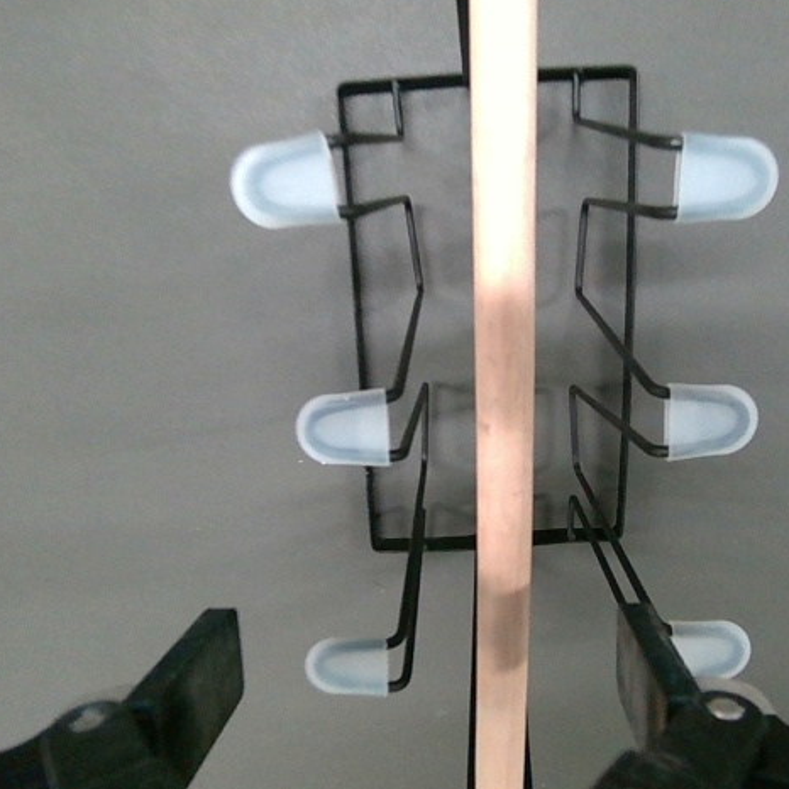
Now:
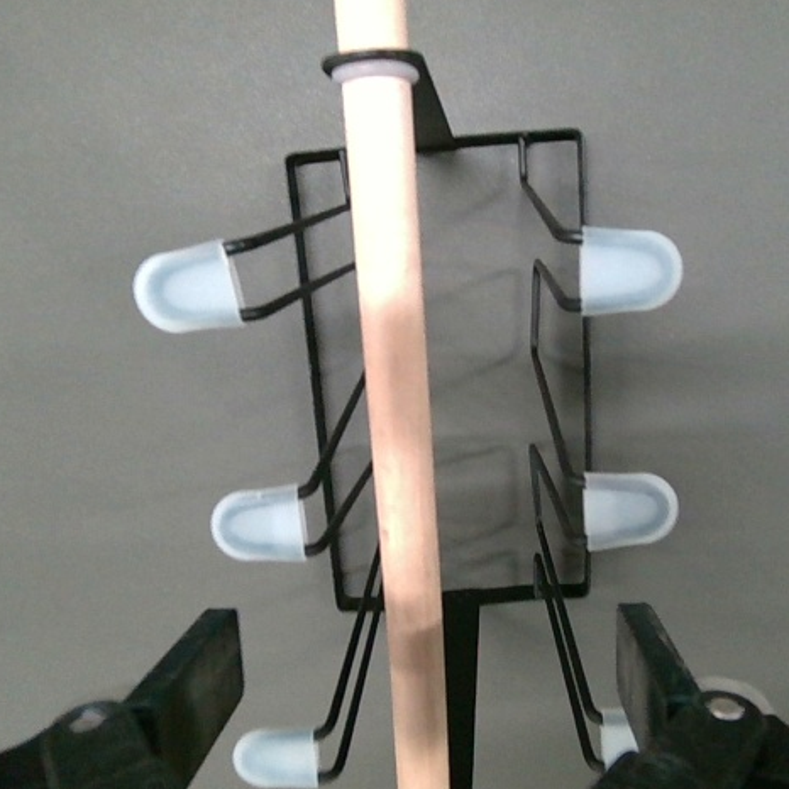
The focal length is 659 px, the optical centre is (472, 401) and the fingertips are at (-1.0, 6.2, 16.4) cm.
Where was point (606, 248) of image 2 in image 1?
[705, 155]
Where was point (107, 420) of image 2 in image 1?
[145, 354]
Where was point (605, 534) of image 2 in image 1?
[686, 444]
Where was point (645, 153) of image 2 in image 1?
[697, 94]
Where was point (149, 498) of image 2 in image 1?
[185, 435]
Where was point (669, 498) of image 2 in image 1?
[750, 410]
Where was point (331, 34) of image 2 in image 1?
out of view
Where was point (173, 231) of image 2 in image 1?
[218, 161]
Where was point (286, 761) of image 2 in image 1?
[359, 668]
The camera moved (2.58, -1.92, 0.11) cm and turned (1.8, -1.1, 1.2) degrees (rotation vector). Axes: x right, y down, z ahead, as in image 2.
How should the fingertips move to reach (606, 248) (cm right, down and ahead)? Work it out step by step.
Match in image 1: (705, 155)
Lens distortion: small
With the camera's turn undone = (705, 155) rotated by (-1.8, 1.1, -1.2) degrees = (712, 172)
Parallax in x = 712 - 606 = 106 px
Pixels from centre = 712 - 472 = 240 px
Depth = (focal length * move right - pixels from centre * move ahead) / parallax = (659 * 2.58 - 240 * 0.11) / 106 = (1700.22 - 26.4) / 106 = 1673.82 / 106 = 15.8 cm
Right of the camera = (x - centre x) * depth / focal length = (606 - 472) * 15.8 / 659 = 3.2 cm
Down from the camera = (y - centre y) * depth / focal length = (248 - 401) * 15.8 / 659 = -3.7 cm
From the fingertips = (right, down, depth) - fingertips = (3.2, -3.7, 15.8) - (-1.0, 6.2, 16.4) = (4.2, -9.9, -0.6) cm
Between the fingers? no
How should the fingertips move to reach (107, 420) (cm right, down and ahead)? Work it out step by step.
Match in image 1: (145, 354)
Lens distortion: small
With the camera's turn undone = (145, 354) rotated by (-1.8, 1.1, -1.2) degrees = (160, 382)
Parallax in x = 160 - 107 = 53 px
Pixels from centre = 160 - 472 = -312 px
Depth = (focal length * move right - pixels from centre * move ahead) / parallax = (659 * 2.58 - (-312) * 0.11) / 53 = (1700.22 - (-34.32)) / 53 = 1734.54 / 53 = 32.7 cm
Right of the camera = (x - centre x) * depth / focal length = (107 - 472) * 32.7 / 659 = -18.1 cm
Down from the camera = (y - centre y) * depth / focal length = (420 - 401) * 32.7 / 659 = 0.9 cm
From the fingertips = (right, down, depth) - fingertips = (-18.1, 0.9, 32.7) - (-1.0, 6.2, 16.4) = (-17.1, -5.3, 16.3) cm
Between the fingers? no
